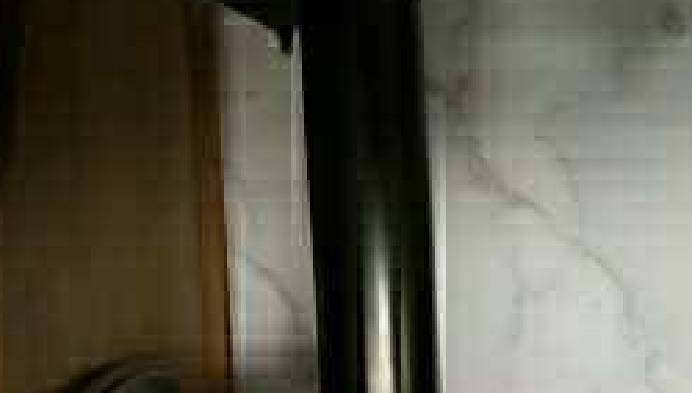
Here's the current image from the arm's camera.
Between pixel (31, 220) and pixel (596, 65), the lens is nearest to pixel (31, 220).
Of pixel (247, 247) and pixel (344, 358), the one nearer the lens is pixel (344, 358).
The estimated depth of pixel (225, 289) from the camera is 224 millimeters.
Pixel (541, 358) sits 219 millimeters from the camera.
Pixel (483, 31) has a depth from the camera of 223 millimeters.
